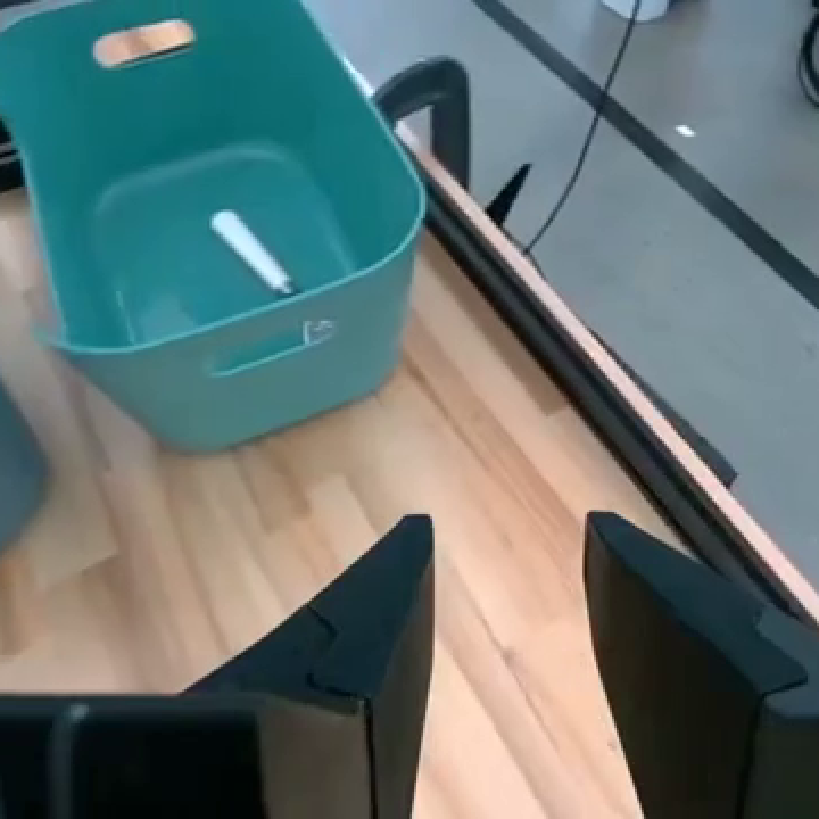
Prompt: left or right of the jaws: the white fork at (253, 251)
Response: left

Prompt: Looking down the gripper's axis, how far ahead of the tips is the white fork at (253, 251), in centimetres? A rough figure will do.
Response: 39

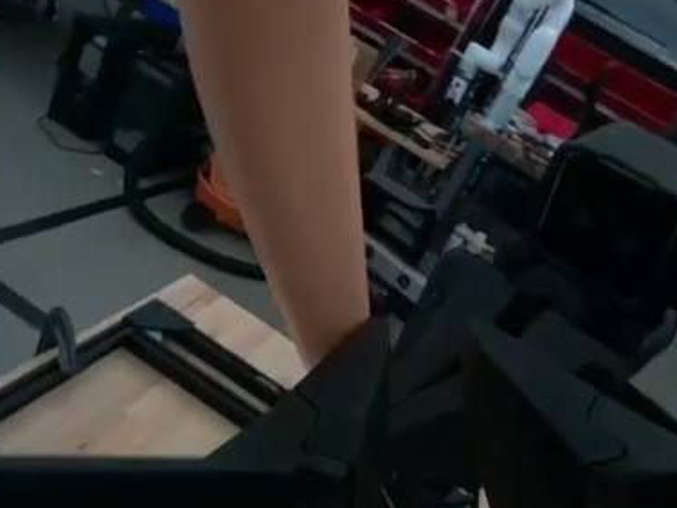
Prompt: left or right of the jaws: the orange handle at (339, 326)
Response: left

